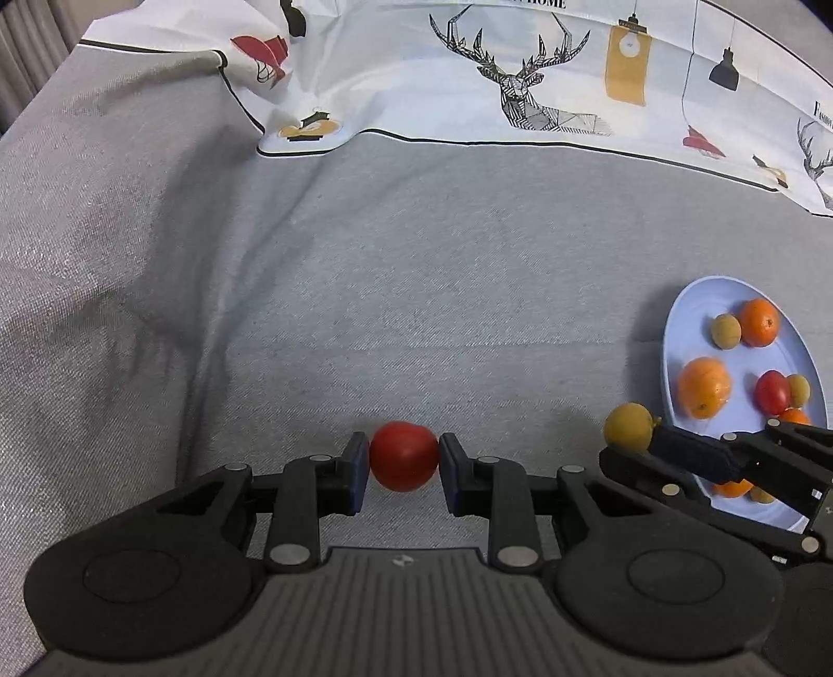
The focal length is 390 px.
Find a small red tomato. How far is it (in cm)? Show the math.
Location: (403, 450)
Edges: (404, 422), (404, 491)
Size in pixels = 491 − 422 = 69 px
Real size ≈ 2.7 cm
Depth = focal length × real size ÷ size in pixels = 390 × 2.7 ÷ 69 = 15.3 cm
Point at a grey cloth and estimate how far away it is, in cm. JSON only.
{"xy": [203, 302], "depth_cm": 23.9}
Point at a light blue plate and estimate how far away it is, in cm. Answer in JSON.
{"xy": [716, 295], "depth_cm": 23.2}
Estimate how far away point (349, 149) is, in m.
0.303
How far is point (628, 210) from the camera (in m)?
0.285
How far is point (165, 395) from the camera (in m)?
0.182
